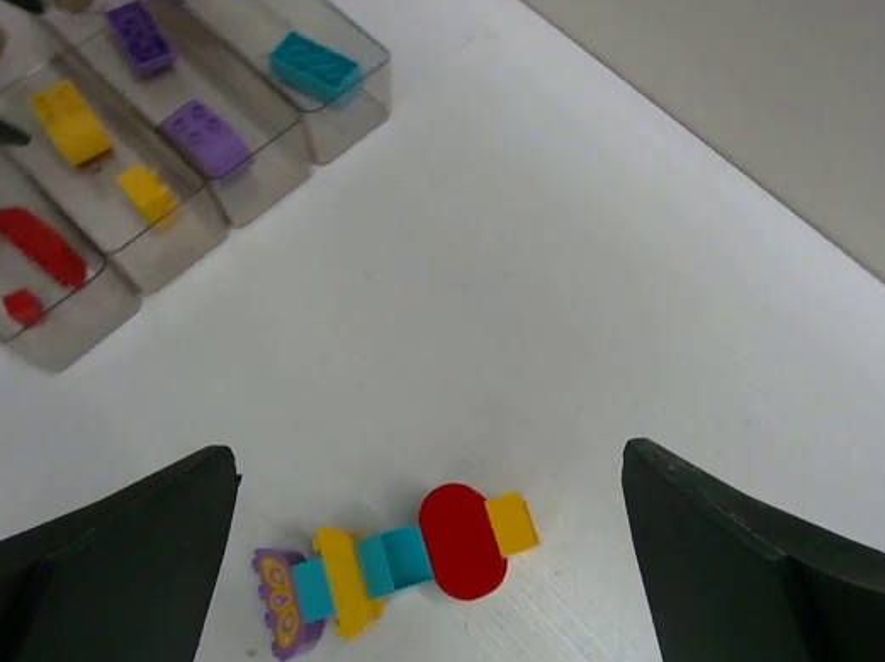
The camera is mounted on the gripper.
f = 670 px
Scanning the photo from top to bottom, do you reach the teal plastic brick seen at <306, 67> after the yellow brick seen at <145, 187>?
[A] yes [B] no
B
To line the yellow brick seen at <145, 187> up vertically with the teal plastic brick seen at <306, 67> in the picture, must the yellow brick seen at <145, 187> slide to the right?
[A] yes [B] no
A
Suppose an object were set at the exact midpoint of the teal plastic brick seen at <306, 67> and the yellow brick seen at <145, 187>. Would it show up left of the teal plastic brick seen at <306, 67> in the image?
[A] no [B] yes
B
